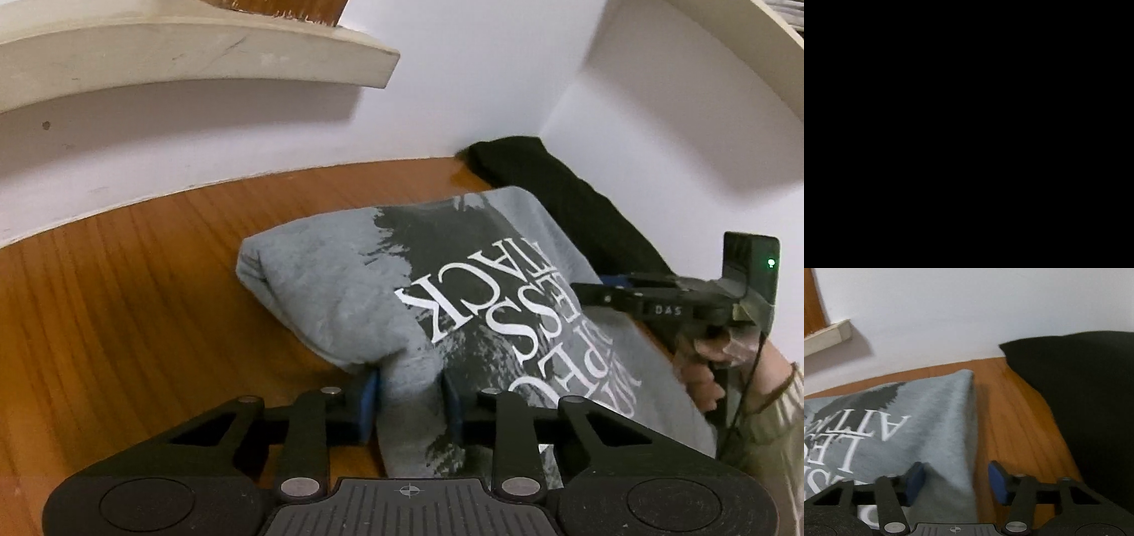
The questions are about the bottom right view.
Prompt: The point at column 902, row 287 is how far from the camera in centimetres?
Response: 27.2 cm

Prompt: What's the distance to the point at column 824, row 327 from the camera position in centimetres?
Response: 26.3 cm

Prompt: What depth does the camera see the point at column 1027, row 392 at in centimetres?
Response: 23.8 cm

Prompt: how far the point at column 1053, row 295 from the point at column 865, row 309
Use centimetres.
Response: 33.2 cm

Prompt: If I'm looking through this camera, how far away is the point at column 815, row 384 in centimetres?
Response: 32.3 cm

